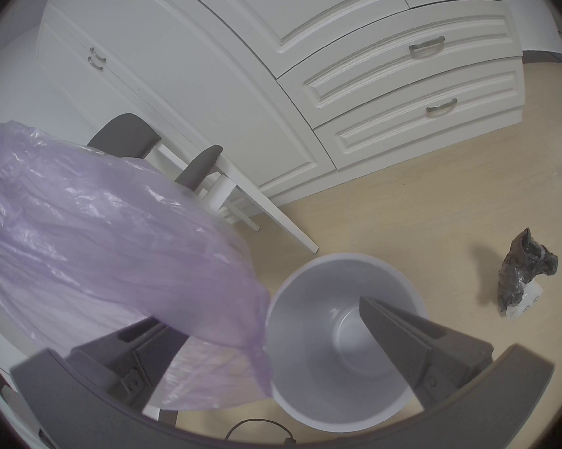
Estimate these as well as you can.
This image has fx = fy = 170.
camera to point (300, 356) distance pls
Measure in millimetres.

262 mm.

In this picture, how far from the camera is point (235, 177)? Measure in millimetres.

346 mm.

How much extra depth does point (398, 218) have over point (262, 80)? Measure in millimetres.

63 mm.

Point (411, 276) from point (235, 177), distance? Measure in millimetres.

465 mm.

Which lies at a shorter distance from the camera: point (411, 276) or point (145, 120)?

Point (411, 276).

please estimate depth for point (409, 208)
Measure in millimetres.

425 mm.

